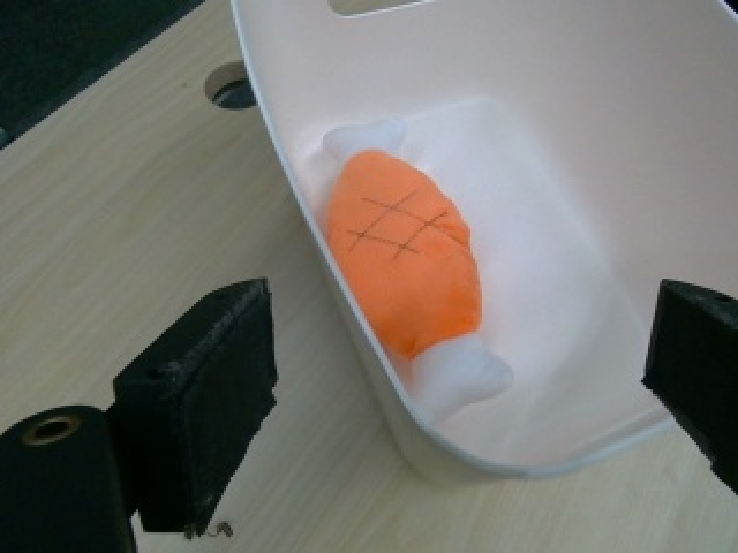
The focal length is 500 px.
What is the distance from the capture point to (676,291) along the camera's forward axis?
0.085 m

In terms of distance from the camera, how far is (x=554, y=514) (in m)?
0.247

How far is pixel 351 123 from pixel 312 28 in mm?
66

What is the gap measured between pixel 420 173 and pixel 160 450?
0.765ft

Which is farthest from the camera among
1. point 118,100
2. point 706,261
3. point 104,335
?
point 118,100

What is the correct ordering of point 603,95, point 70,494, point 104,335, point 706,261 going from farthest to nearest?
point 104,335
point 603,95
point 706,261
point 70,494

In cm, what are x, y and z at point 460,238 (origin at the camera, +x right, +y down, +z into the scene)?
(4.8, -2.0, 25.9)

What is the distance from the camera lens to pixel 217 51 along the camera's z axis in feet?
1.266

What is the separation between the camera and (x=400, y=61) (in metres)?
0.310

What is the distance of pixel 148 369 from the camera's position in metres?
0.069

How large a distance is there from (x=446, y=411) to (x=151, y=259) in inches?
7.85

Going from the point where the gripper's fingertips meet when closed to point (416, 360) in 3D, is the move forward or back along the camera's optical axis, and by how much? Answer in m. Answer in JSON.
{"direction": "forward", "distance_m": 0.130}

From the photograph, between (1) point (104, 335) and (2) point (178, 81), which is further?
(2) point (178, 81)

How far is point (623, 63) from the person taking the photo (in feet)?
0.826

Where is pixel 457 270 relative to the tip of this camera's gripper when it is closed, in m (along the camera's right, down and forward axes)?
(0.024, -0.010, 0.135)

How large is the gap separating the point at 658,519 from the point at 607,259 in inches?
5.76

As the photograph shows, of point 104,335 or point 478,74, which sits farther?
point 478,74

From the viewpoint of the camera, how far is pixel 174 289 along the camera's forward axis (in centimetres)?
30.6

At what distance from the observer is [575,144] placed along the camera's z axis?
0.996 feet

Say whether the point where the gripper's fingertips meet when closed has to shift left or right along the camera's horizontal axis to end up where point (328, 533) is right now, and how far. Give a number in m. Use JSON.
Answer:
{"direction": "left", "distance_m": 0.040}

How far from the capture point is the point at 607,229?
0.295 m

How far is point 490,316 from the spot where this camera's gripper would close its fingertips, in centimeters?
18.4

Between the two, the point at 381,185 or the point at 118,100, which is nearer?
the point at 381,185

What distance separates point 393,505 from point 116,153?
284 millimetres

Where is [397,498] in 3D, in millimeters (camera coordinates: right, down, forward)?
(15, 113, 254)

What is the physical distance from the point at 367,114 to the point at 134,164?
0.157m

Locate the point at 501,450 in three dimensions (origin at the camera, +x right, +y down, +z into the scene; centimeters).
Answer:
(6.9, 9.1, 25.5)
